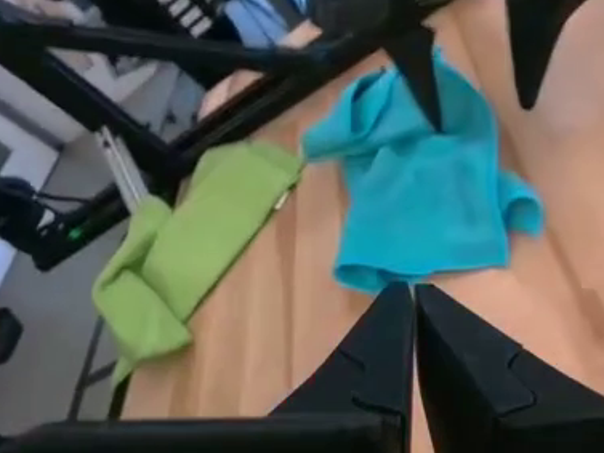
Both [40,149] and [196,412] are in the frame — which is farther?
[40,149]

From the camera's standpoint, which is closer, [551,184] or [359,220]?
[551,184]

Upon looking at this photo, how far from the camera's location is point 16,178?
2.447 feet

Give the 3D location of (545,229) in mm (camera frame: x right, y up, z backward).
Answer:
(139, -2, -281)

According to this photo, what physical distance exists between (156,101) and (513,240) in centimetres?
352.8

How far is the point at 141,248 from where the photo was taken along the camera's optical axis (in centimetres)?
52.4

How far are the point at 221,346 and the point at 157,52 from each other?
1.000 ft

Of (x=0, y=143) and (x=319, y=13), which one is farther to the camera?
(x=0, y=143)

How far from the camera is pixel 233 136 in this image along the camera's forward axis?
24.32 inches

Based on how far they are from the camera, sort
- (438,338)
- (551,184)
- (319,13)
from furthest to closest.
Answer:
(551,184), (319,13), (438,338)

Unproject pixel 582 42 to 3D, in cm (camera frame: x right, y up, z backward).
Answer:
(19.8, 13.1, -34.1)

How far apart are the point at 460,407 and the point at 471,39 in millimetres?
425

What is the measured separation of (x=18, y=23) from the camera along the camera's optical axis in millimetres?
522

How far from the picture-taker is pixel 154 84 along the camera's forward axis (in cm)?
361.2

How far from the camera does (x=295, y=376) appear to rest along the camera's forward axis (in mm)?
352

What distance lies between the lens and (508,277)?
0.282 meters

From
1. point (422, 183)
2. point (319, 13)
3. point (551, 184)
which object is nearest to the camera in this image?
point (319, 13)

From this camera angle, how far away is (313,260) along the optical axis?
40.8 cm

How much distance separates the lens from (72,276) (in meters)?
3.062

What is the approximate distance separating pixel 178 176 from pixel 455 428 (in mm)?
612

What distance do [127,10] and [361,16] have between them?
62.01 inches

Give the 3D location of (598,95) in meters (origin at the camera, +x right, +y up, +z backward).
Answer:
(0.189, 0.084, -0.307)

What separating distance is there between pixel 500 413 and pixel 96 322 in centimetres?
269.3
